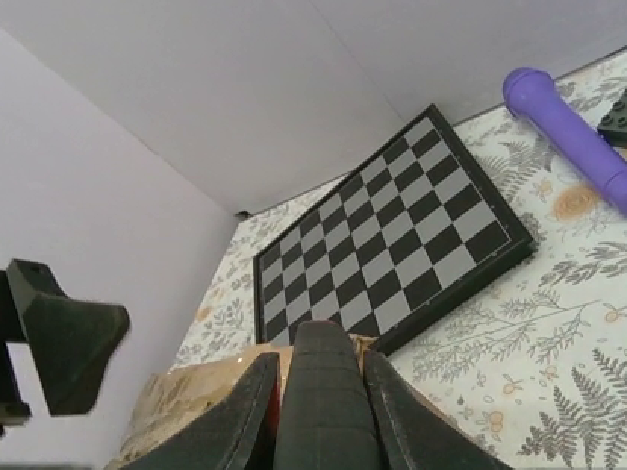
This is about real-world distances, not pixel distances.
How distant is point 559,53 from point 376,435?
2.099ft

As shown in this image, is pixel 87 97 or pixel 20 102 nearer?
pixel 20 102

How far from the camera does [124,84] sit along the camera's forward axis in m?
0.89

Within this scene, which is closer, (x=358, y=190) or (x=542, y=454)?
(x=542, y=454)

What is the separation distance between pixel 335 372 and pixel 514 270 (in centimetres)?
40.8

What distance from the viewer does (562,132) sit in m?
0.52

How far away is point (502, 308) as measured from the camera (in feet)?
1.58

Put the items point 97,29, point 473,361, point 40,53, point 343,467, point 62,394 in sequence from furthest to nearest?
point 40,53
point 97,29
point 473,361
point 62,394
point 343,467

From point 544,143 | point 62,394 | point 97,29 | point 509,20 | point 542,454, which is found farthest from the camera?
point 97,29

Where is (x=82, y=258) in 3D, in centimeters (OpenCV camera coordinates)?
(-33.2, 3.5, 86.3)

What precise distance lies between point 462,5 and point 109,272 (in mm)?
597

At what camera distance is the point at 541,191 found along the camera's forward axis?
0.54 meters

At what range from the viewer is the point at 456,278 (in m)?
0.51

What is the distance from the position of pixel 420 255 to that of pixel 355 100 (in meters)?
0.29

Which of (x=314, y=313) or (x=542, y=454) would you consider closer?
(x=542, y=454)

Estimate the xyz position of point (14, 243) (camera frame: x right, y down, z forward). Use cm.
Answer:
(-40.1, 1.2, 80.5)

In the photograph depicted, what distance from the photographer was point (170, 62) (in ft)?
2.73

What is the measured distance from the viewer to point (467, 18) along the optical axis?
2.122 feet

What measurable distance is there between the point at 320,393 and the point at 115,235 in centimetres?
84.9

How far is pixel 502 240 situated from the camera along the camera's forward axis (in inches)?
19.81

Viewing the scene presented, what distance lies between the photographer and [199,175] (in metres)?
1.00

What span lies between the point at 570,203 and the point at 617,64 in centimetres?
17.0

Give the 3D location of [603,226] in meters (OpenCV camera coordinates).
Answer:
(0.227, -0.006, 0.461)
